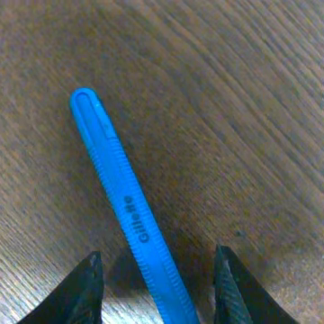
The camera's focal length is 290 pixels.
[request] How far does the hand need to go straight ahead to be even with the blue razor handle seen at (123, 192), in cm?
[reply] Looks like 0.7 centimetres.
